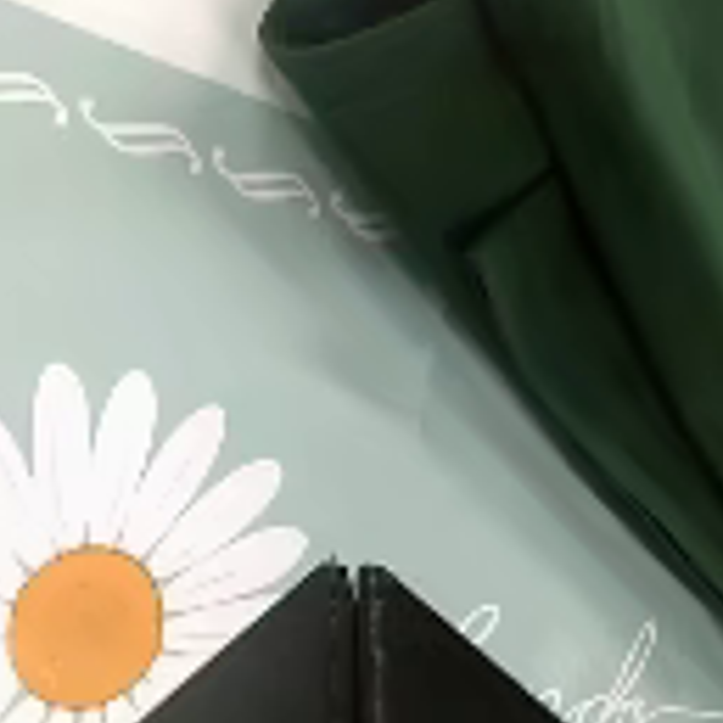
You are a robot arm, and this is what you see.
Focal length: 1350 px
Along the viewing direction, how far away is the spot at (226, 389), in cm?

about 32.5cm

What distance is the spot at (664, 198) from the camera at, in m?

about 0.315m

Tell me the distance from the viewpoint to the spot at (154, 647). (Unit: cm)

about 31.6cm

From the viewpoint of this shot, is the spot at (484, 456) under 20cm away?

no

